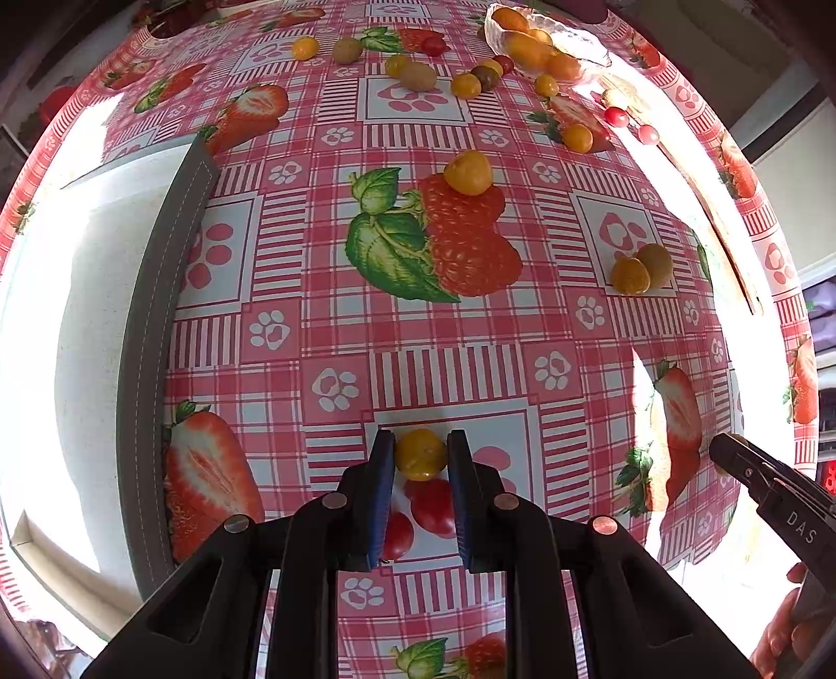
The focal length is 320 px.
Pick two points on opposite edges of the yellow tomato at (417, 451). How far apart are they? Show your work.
True size ~ 2.0 cm
Edge pixels: (406, 434), (434, 476)
Size in the image = sqrt((434 - 406)**2 + (476 - 434)**2) = 50 px
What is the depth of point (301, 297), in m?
0.14
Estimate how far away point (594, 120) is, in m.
0.19
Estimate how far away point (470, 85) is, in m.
0.16
